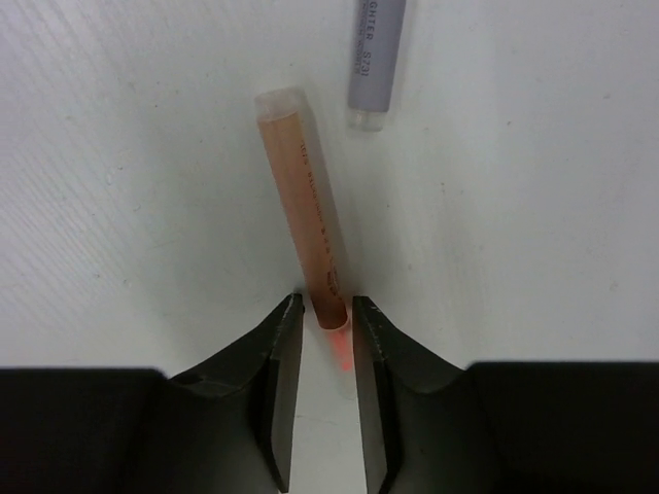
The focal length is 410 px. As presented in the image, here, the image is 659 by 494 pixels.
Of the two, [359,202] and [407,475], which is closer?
[407,475]

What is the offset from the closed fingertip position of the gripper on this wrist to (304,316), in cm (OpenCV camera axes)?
(-0.8, 0.6, 0.3)

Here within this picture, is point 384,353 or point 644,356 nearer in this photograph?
point 384,353

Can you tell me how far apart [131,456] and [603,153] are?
0.477ft

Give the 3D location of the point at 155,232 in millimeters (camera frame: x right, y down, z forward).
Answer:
(-55, -4, 131)

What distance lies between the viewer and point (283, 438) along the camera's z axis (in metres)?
0.099

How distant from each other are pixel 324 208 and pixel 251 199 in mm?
23

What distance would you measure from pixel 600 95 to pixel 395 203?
66 millimetres

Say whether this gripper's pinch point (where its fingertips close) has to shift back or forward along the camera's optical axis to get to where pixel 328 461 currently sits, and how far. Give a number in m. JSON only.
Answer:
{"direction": "forward", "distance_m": 0.055}

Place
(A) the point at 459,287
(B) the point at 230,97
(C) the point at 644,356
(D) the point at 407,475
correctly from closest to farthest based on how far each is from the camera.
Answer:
(D) the point at 407,475 → (B) the point at 230,97 → (A) the point at 459,287 → (C) the point at 644,356

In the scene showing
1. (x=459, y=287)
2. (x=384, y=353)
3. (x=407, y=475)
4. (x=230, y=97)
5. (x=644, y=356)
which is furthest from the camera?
(x=644, y=356)

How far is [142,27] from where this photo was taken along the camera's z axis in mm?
100

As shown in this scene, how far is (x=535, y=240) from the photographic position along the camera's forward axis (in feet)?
0.461

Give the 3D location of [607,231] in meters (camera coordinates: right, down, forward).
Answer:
(0.098, -0.005, 0.140)

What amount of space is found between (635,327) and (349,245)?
5.06 inches

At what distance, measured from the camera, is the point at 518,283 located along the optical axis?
0.493 feet

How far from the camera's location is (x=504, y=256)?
143 millimetres

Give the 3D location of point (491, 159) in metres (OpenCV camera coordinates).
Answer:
(0.051, -0.026, 0.124)

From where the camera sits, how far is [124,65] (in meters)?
0.105

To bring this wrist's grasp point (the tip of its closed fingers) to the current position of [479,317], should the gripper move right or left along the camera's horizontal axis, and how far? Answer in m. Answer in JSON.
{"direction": "right", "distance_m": 0.060}

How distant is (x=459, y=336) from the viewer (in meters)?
0.163

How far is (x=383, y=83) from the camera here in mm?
106

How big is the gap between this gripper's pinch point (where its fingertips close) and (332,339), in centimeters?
1.8

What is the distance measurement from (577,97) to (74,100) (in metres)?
0.141

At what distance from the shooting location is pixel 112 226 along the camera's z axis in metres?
0.129

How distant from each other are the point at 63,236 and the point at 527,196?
151 millimetres

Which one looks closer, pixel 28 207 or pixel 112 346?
pixel 28 207
